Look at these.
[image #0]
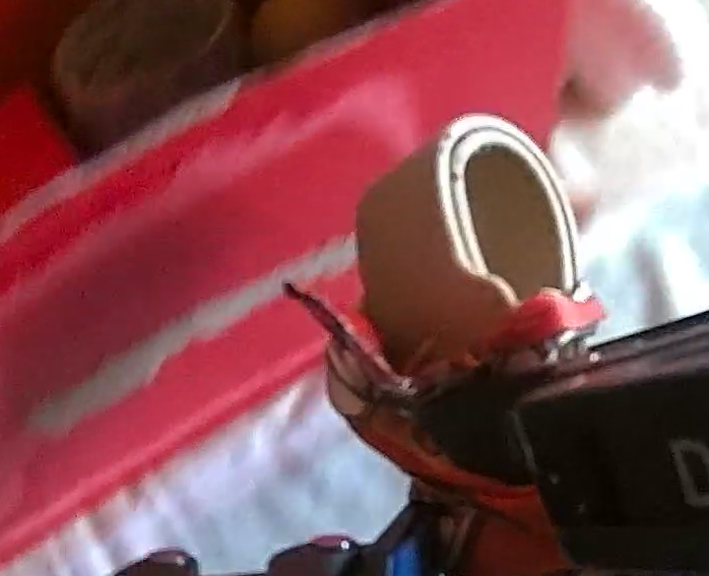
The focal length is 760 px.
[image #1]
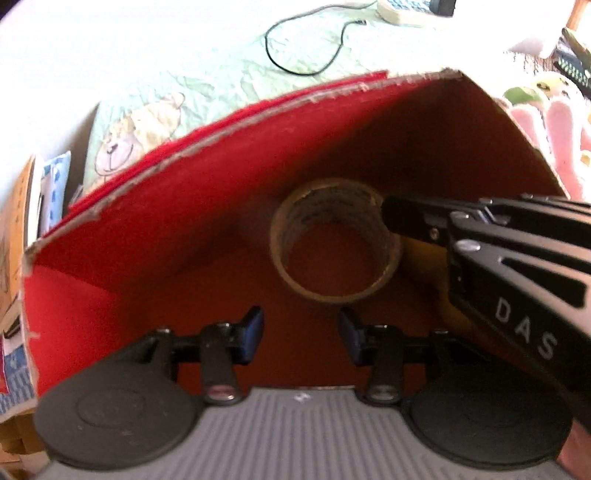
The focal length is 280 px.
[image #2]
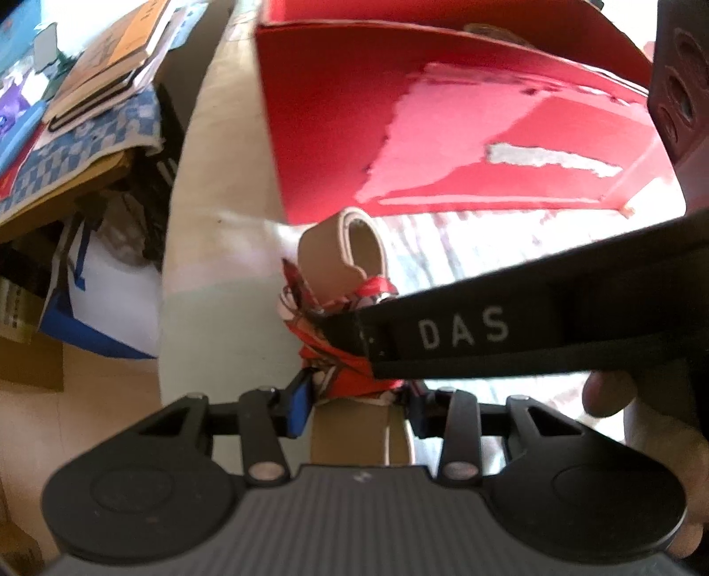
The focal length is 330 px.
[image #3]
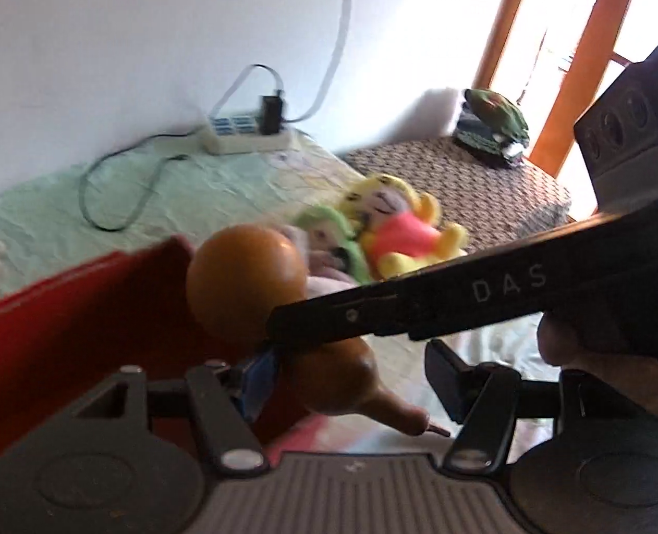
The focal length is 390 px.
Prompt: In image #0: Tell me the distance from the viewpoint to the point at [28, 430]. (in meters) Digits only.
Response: 0.218

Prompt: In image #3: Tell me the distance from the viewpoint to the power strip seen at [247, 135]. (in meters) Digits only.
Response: 0.669

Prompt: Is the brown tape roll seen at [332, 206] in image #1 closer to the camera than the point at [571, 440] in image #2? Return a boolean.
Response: false

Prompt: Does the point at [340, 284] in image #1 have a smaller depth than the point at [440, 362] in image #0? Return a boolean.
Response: false

